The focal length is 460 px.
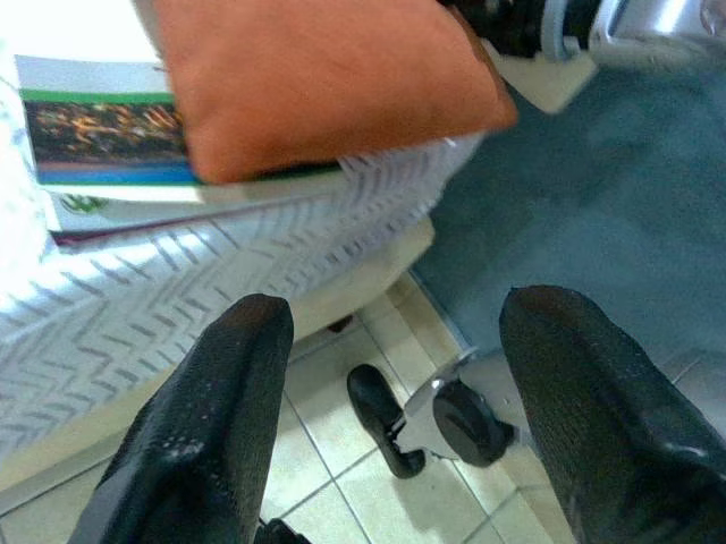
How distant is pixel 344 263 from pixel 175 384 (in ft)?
1.398

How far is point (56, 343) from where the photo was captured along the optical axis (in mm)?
301

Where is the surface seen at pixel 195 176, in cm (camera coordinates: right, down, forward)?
(-11.5, -6.3, 30.5)

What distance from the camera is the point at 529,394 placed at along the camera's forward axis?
0.304ft

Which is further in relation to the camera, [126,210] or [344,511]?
[344,511]

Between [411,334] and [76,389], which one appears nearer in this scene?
[76,389]

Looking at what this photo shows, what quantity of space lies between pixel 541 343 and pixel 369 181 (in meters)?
0.308

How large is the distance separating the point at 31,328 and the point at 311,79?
226 millimetres

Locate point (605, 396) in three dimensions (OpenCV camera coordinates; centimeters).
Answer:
(3.4, 1.8, 6.5)

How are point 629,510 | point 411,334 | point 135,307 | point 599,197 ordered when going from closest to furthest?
point 629,510 → point 135,307 → point 599,197 → point 411,334

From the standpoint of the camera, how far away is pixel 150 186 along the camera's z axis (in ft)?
0.960

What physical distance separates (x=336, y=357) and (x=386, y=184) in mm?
452

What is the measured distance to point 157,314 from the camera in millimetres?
343

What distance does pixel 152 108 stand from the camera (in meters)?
0.314

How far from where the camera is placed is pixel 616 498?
6.3cm

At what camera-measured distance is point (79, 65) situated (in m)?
0.310

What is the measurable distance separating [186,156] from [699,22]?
318 mm

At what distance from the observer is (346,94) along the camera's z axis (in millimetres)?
264

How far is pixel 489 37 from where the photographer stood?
0.336m

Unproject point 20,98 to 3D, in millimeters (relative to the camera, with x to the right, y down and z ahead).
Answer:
(-218, -109, 286)

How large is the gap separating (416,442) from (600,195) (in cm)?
38.2

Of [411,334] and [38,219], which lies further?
[411,334]

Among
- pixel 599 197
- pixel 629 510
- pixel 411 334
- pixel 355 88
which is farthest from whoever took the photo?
pixel 411 334
